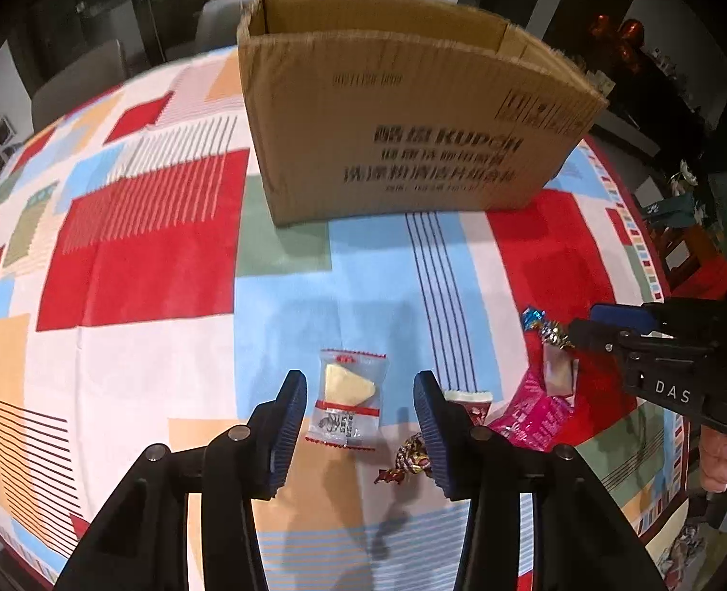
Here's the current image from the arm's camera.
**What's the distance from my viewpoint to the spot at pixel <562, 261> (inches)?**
9.6 inches

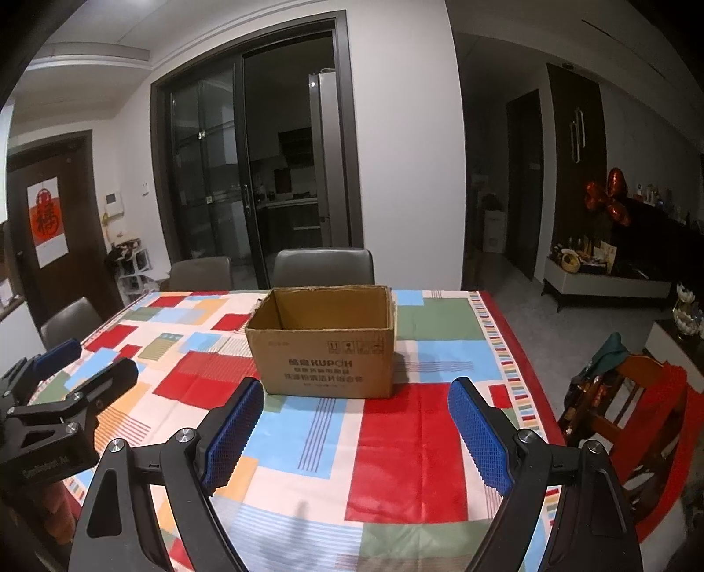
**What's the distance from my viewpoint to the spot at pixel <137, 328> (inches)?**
29.0 inches

